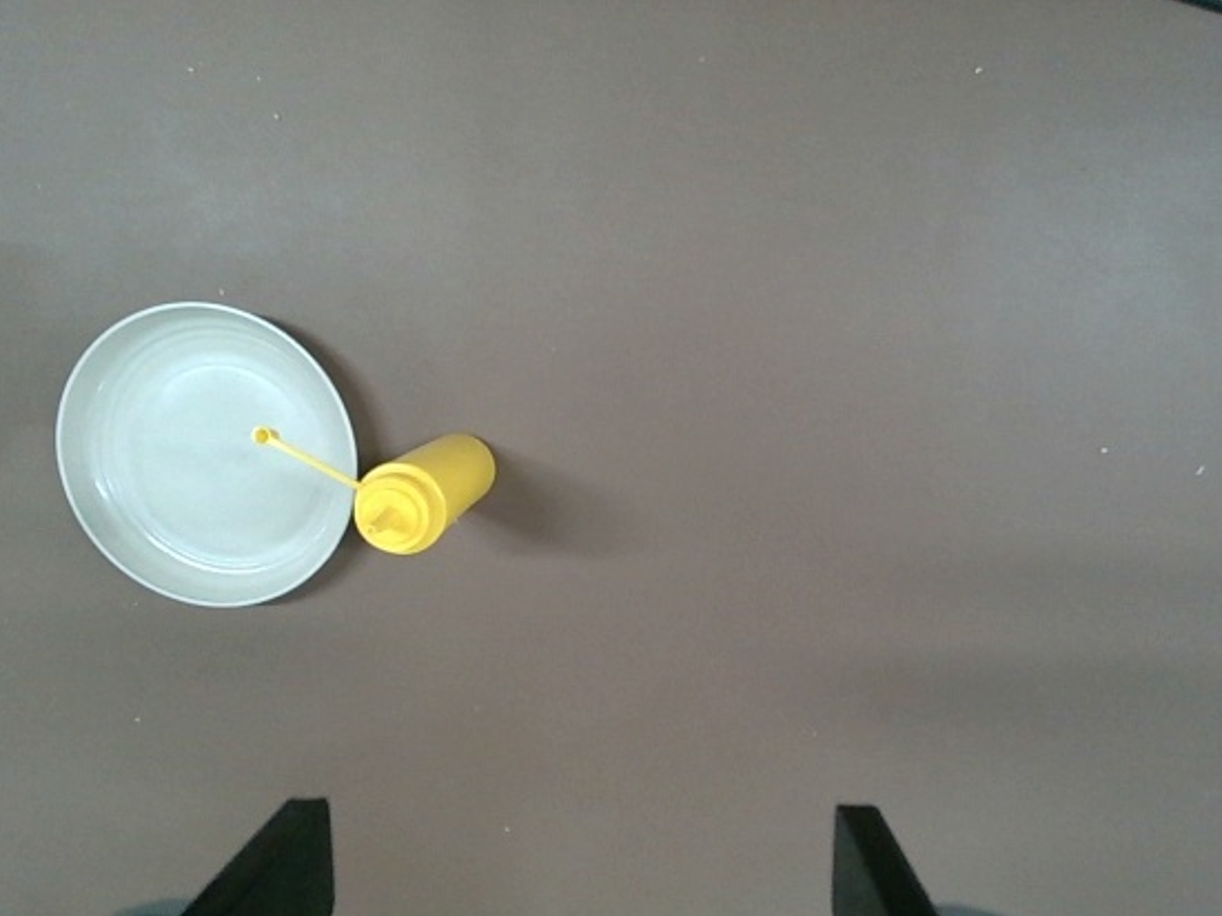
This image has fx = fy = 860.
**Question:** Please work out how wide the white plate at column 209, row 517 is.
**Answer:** The real width of the white plate at column 209, row 517 is roughly 199 mm.

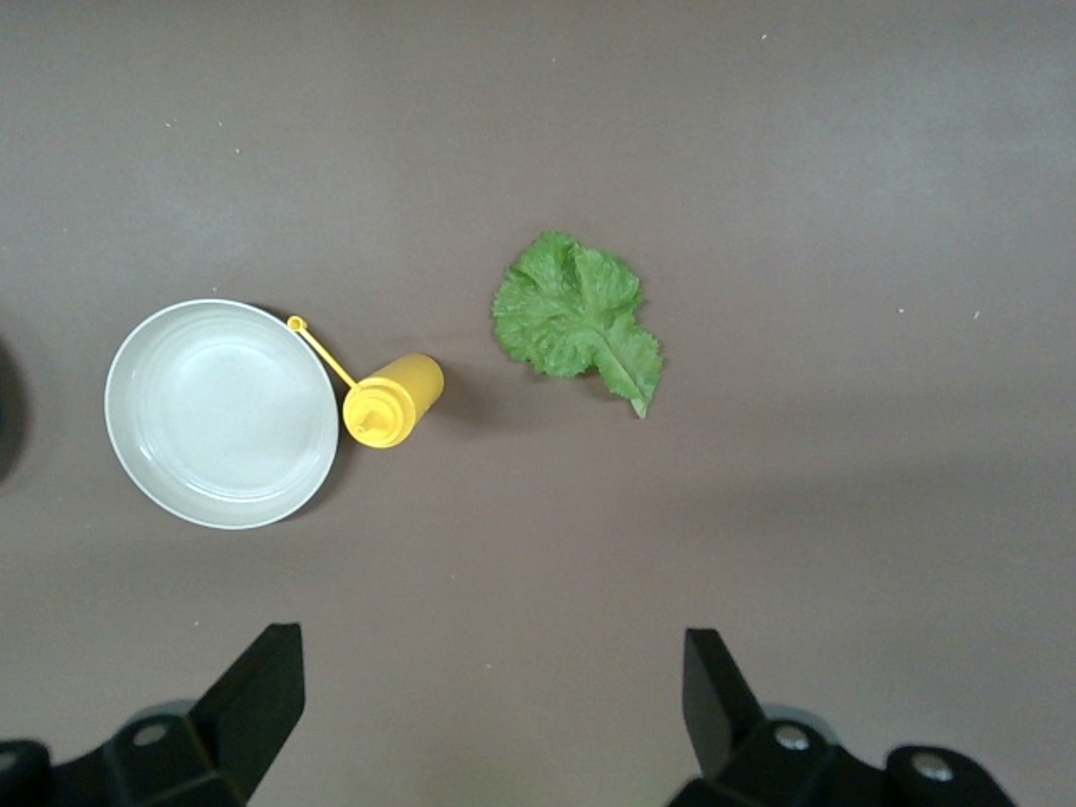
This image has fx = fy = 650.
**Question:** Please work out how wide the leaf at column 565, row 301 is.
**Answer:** The real width of the leaf at column 565, row 301 is roughly 141 mm.

